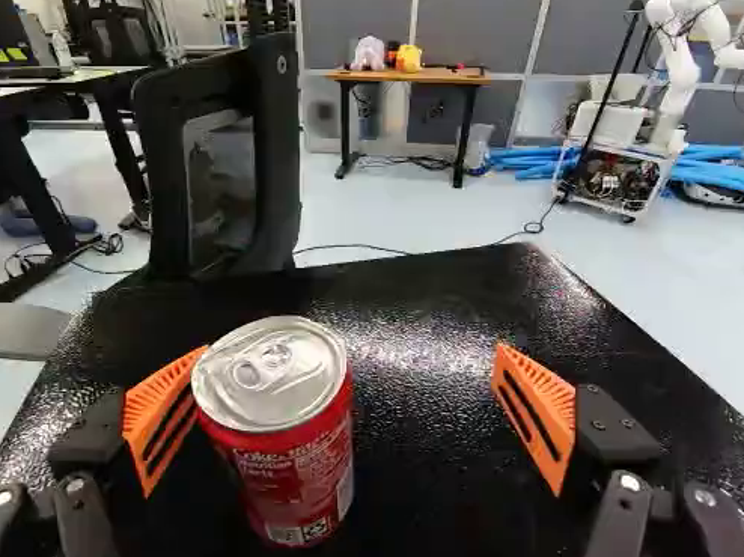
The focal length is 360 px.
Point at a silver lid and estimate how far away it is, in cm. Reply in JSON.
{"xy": [268, 375], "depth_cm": 12.9}
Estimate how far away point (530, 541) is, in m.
0.18
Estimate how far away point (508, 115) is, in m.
2.77
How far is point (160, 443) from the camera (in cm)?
13.7
